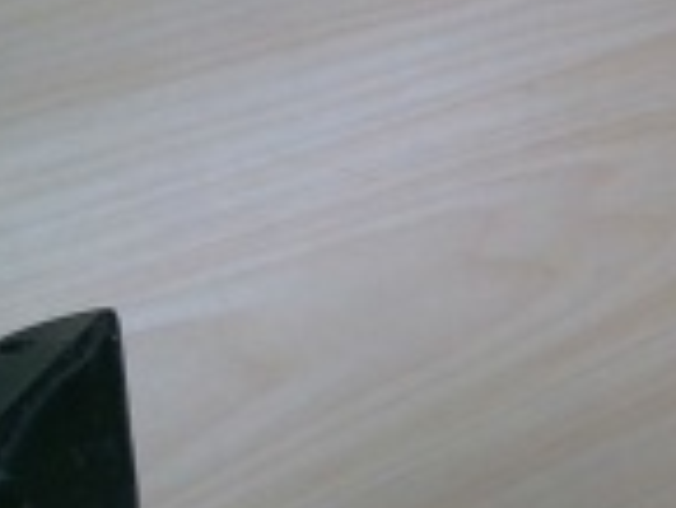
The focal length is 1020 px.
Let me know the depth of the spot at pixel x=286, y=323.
About 25.9 cm
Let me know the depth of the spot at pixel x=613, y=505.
About 26.5 cm
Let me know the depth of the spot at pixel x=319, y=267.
About 26.4 cm
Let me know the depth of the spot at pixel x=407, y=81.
About 27.8 cm
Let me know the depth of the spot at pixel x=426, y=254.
About 26.9 cm
